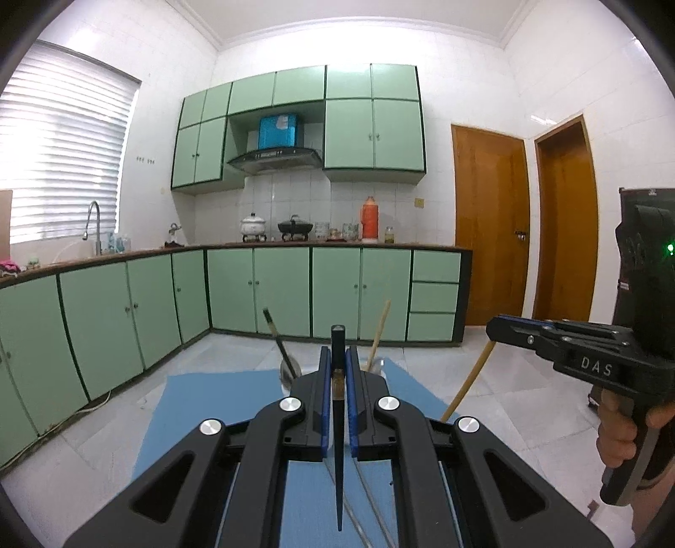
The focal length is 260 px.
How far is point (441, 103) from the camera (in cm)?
196.2
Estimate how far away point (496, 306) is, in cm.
229.3
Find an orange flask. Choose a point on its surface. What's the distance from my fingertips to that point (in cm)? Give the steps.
Where the fingertips would meet: pixel (337, 354), depth ≈ 13.1 cm
Orange flask: pixel (369, 210), depth ≈ 181.4 cm
Forward = object depth − fingertip depth = 181.4 − 13.1 = 168.3 cm
Right of the fingertips ≈ 22.9 cm
Down from the fingertips ≈ -59.3 cm
Straight-line distance = √(forward² + right² + down²) = √(168.3² + 22.9² + (-59.3)²) = 179.9 cm
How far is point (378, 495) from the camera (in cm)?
25.9
